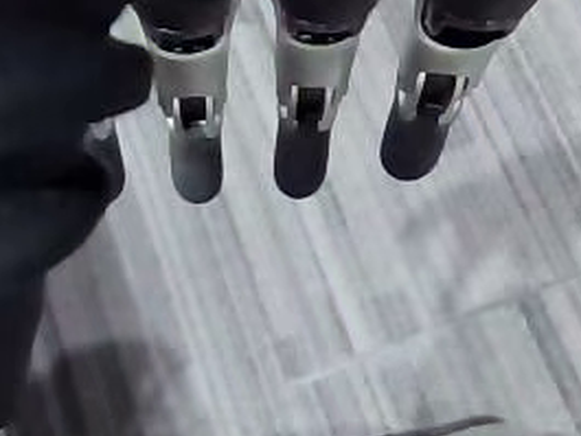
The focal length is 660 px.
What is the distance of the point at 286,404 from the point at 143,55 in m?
0.506

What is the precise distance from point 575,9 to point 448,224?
207 millimetres

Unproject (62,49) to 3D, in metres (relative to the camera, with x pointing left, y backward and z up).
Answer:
(0.018, -0.054, 0.013)

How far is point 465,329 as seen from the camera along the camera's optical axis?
54.1 centimetres

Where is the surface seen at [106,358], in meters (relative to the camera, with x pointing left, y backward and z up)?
(0.170, -0.584, -0.128)

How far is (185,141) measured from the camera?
0.176 meters

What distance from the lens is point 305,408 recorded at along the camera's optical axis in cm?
53.8

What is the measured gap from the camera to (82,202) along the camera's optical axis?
0.208 ft

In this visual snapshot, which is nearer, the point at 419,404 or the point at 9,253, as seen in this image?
the point at 9,253

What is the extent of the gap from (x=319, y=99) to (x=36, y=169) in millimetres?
120

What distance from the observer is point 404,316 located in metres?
0.554

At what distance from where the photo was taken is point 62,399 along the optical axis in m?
0.574

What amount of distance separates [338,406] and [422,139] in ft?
1.279

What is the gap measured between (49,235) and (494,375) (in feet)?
1.683

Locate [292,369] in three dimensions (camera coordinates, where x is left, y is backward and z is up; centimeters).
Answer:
(-0.2, -55.3, -12.8)

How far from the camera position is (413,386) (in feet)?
1.743

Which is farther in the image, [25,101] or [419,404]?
[419,404]

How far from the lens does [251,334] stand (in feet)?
1.870

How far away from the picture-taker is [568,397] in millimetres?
510

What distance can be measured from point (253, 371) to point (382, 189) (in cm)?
19.3
